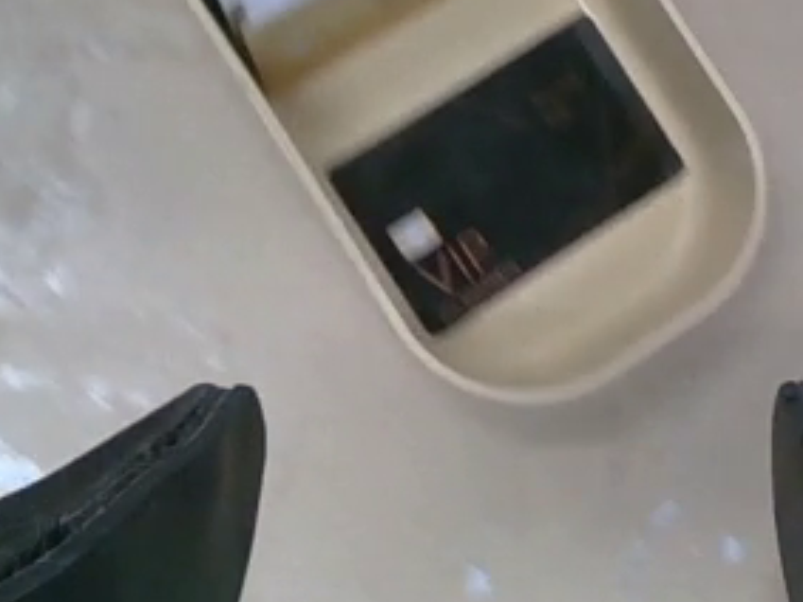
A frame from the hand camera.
Quick one: in the image, is the cream oval tray at pixel (645,276) right of the black VIP card or left of it? Format: JSON
Answer: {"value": "right"}
Compared to the black VIP card, is the cream oval tray at pixel (645,276) down or up on screen? Format: JSON
Answer: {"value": "down"}
Is the black VIP card narrow enough for a 8 centimetres grip? Format: JSON
Answer: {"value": true}
